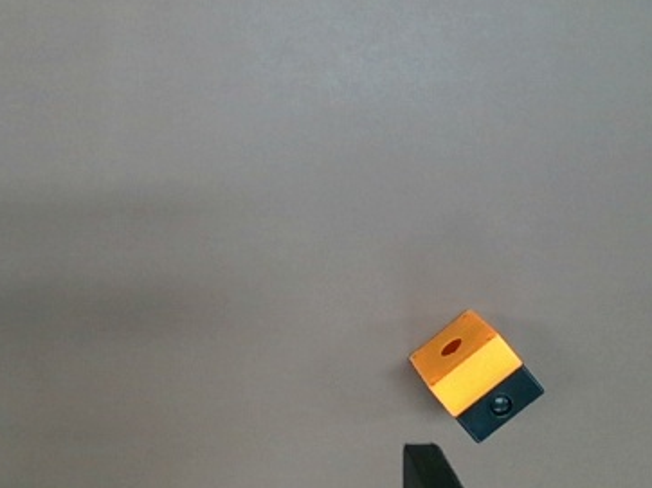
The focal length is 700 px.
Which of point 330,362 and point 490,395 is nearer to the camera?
point 490,395

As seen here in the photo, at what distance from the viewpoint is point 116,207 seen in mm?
597

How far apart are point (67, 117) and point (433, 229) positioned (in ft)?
1.100

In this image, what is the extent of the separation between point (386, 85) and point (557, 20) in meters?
0.156

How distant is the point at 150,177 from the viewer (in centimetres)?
59.5

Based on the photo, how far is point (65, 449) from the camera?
0.636 meters

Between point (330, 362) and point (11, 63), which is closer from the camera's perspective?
point (11, 63)

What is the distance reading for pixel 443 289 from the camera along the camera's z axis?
25.45 inches

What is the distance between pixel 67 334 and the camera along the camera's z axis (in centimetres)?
61.4

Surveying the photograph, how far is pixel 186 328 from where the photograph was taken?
62.6 cm

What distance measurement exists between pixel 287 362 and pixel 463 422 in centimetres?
16.0

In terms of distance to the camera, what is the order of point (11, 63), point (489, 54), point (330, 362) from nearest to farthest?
point (11, 63) → point (489, 54) → point (330, 362)

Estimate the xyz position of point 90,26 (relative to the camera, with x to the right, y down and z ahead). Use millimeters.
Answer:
(-199, -185, 563)

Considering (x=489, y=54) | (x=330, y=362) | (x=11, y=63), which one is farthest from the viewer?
(x=330, y=362)

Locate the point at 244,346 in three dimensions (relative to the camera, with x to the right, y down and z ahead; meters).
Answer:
(-0.075, 0.093, 0.636)

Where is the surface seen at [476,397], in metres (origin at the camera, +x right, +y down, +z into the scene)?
(0.120, 0.124, 0.590)

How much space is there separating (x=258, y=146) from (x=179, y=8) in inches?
5.34

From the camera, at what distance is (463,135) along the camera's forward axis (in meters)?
0.621

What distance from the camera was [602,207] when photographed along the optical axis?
0.648m

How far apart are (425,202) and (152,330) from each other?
0.886 ft

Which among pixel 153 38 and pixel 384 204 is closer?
pixel 153 38

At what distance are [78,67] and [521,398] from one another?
0.462m

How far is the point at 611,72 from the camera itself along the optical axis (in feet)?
2.049
